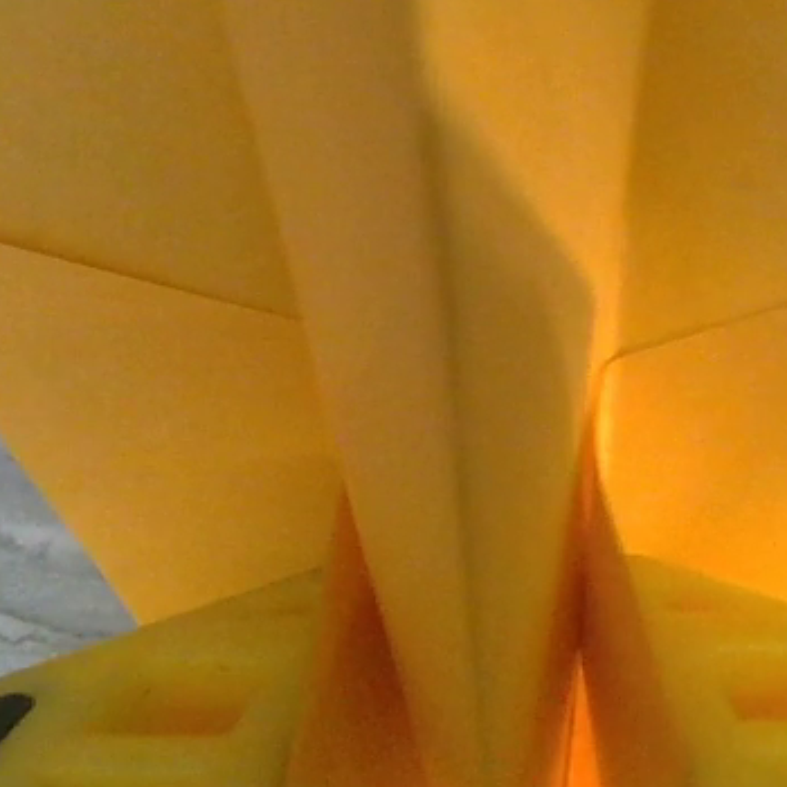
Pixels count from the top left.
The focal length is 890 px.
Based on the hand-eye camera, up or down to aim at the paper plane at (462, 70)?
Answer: up
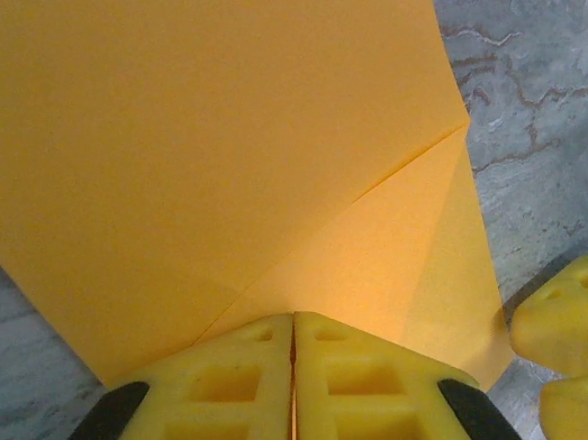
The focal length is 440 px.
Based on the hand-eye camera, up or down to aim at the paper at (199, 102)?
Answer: up
